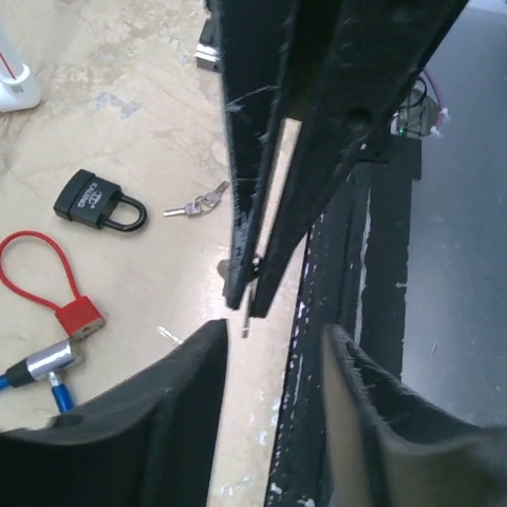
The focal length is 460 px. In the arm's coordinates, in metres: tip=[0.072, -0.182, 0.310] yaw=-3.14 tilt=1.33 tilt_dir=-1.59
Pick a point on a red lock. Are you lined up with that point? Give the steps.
Red lock: at (78, 316)
Going straight down, the gripper lands at: (257, 438)
Gap right in the image ≈ -0.172 m
Gap up in the image ≈ 0.102 m
Image right, in the arm's axes = (cos(yaw), sin(yaw)) = (cos(-3.14), sin(-3.14)) = (-1.000, -0.002)
Image up, in the arm's axes = (-sin(yaw), cos(yaw)) = (0.002, -1.000)
Move = gap right * image right + gap up * image up = -0.172 * (-1.000, -0.002) + 0.102 * (0.002, -1.000) = (0.172, -0.102) m
Goal = tip + move = (0.072, -0.182) + (0.172, -0.102) = (0.244, -0.284) m
Length of the move = sqrt(0.172^2 + (-0.102)^2) = 0.200 m
Lined up (within 0.02 m)? 0.200 >= 0.02, so no
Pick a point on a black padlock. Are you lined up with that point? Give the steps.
Black padlock: at (91, 195)
Going straight down, the gripper lands at: (257, 438)
Gap right in the image ≈ -0.185 m
Gap up in the image ≈ 0.232 m
Image right, in the arm's axes = (cos(yaw), sin(yaw)) = (cos(-3.14), sin(-3.14)) = (-1.000, -0.002)
Image up, in the arm's axes = (-sin(yaw), cos(yaw)) = (0.002, -1.000)
Move = gap right * image right + gap up * image up = -0.185 * (-1.000, -0.002) + 0.232 * (0.002, -1.000) = (0.185, -0.232) m
Goal = tip + move = (0.072, -0.182) + (0.185, -0.232) = (0.257, -0.414) m
Length of the move = sqrt(0.185^2 + (-0.232)^2) = 0.297 m
Lined up (within 0.02 m)? 0.297 >= 0.02, so no
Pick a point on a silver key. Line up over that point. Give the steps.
Silver key: at (211, 198)
Going straight down, the gripper lands at: (257, 438)
Gap right in the image ≈ -0.063 m
Gap up in the image ≈ 0.255 m
Image right, in the arm's axes = (cos(yaw), sin(yaw)) = (cos(-3.14), sin(-3.14)) = (-1.000, -0.002)
Image up, in the arm's axes = (-sin(yaw), cos(yaw)) = (0.002, -1.000)
Move = gap right * image right + gap up * image up = -0.063 * (-1.000, -0.002) + 0.255 * (0.002, -1.000) = (0.064, -0.255) m
Goal = tip + move = (0.072, -0.182) + (0.064, -0.255) = (0.136, -0.437) m
Length of the move = sqrt(0.064^2 + (-0.255)^2) = 0.263 m
Lined up to begin with (within 0.02 m)? 0.263 >= 0.02, so no
